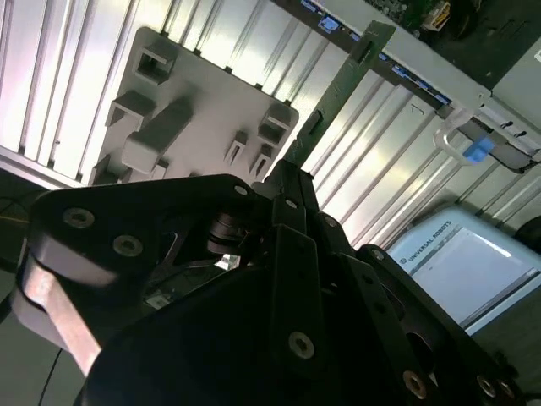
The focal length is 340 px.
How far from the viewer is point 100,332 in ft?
0.214

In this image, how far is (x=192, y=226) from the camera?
10.4cm

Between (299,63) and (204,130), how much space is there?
0.462ft

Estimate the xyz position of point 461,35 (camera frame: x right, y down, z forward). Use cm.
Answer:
(17.3, -14.8, 29.7)

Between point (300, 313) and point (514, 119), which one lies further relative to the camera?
point (514, 119)

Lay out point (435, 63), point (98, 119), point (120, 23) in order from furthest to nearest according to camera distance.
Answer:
point (98, 119) > point (120, 23) > point (435, 63)

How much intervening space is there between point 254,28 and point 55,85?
253 millimetres

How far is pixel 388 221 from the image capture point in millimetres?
491

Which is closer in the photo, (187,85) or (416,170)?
(187,85)

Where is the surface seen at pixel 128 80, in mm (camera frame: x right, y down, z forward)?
(-167, -141, 393)

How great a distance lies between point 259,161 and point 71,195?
0.341 metres

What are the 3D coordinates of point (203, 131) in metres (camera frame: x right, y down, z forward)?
(-0.083, -0.086, 0.420)

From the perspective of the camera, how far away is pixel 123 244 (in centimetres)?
7.4

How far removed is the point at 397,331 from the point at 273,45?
359 mm

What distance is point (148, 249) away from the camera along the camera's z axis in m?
0.076

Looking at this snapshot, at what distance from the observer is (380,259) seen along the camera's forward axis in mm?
123

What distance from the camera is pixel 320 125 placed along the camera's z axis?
0.172m

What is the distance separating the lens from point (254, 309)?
0.077m

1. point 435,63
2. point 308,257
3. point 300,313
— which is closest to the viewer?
point 300,313

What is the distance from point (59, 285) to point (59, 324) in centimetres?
1.0

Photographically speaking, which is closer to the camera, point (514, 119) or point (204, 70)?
point (514, 119)

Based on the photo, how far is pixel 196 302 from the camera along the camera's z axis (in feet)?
0.235

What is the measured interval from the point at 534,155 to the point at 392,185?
0.697ft
